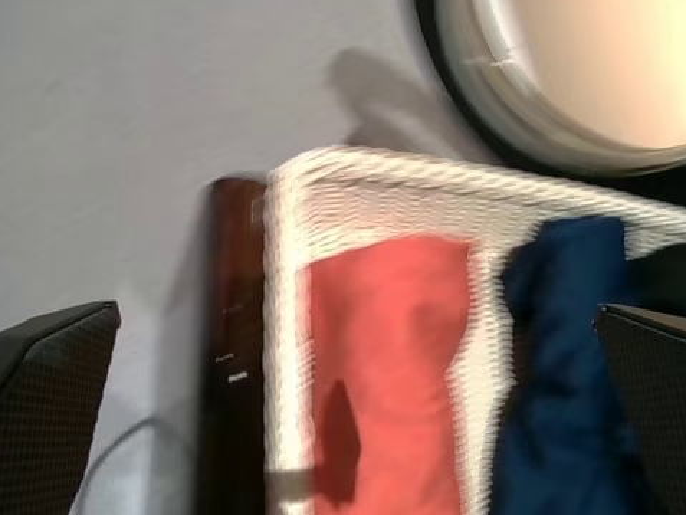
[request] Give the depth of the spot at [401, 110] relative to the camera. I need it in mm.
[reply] It's about 874 mm away.
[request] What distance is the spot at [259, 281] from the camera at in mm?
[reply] Somewhere near 314 mm.
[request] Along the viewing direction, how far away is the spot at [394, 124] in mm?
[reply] I'd estimate 862 mm.
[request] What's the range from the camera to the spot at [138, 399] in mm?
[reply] Close to 646 mm.
